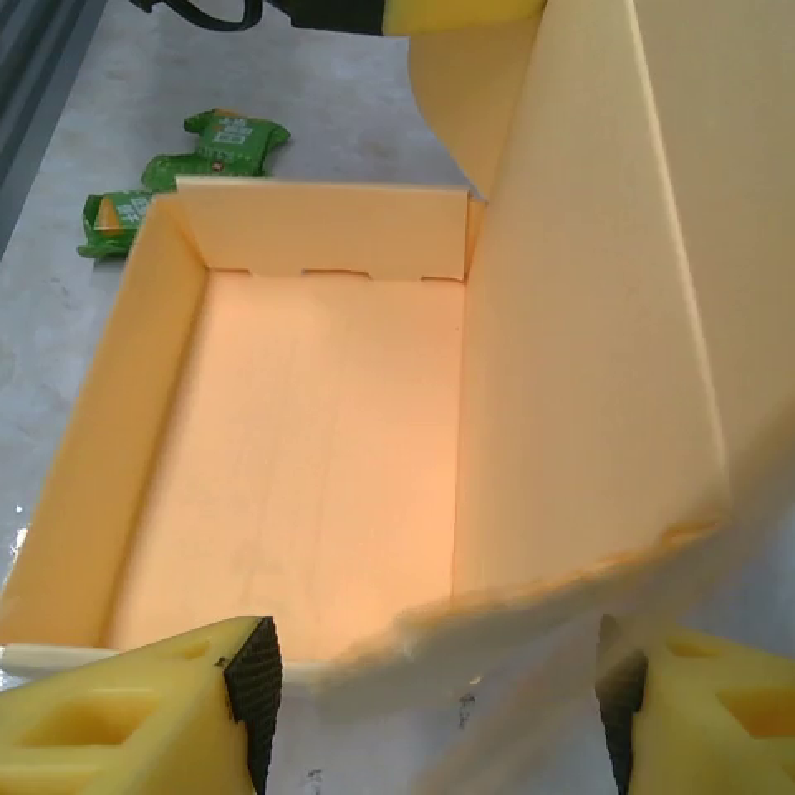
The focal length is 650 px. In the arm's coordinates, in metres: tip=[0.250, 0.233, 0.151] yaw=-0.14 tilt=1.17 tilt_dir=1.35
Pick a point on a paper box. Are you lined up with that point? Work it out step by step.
Paper box: pixel (416, 489)
Where the gripper would land, going straight down: below the image
Gap right in the image ≈ 0.013 m
Gap up in the image ≈ 0.107 m
Image right, in the arm's axes = (cos(yaw), sin(yaw)) = (cos(-0.14), sin(-0.14)) = (0.990, -0.140)
Image up, in the arm's axes = (-sin(yaw), cos(yaw)) = (0.140, 0.990)
Move = gap right × image right + gap up × image up = 0.013 × (0.990, -0.140) + 0.107 × (0.140, 0.990) = (0.028, 0.104) m
New position = tip + move = (0.250, 0.233) + (0.028, 0.104) = (0.278, 0.337) m
Length of the move = √(0.028² + 0.104²) = 0.108 m
Lined up (within 0.02 m)? 0.108 ≥ 0.02, so no
